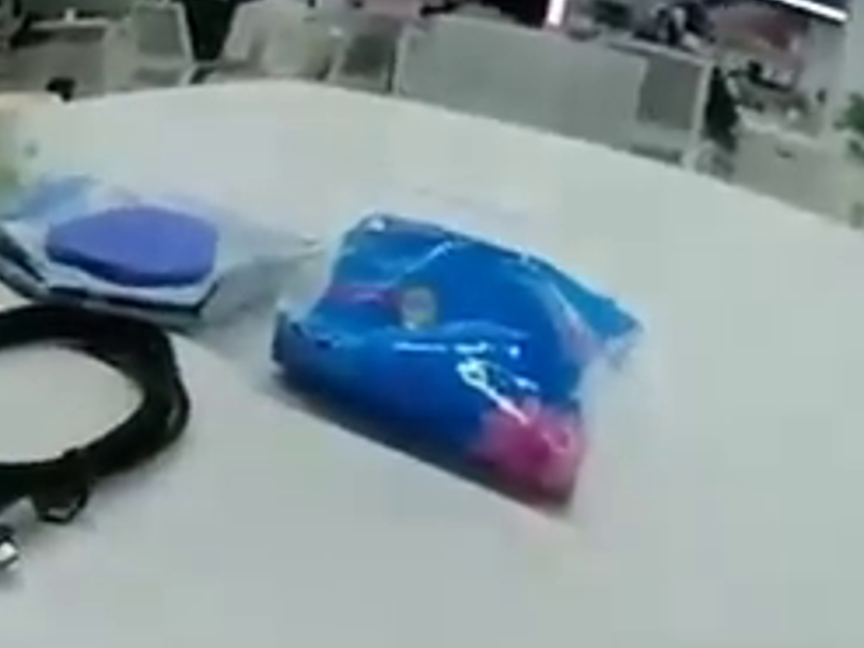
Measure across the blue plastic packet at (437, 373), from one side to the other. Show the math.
Physical size ≈ 8.8 cm
Edges: (408, 446), (492, 242)
Size in pixels = sqrt((492 - 408)^2 + (446 - 242)^2) = 221 px
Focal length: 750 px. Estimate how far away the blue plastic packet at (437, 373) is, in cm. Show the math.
Distance from the camera = focal length * physical size / size in pixels = 750 * 8.8 / 221 = 29.9 cm
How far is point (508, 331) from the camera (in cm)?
27.2
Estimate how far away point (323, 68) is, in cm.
295.4
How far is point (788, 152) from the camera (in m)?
2.689
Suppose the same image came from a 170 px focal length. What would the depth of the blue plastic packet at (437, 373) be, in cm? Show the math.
Distance from the camera = focal length * physical size / size in pixels = 170 * 8.8 / 221 = 6.8 cm
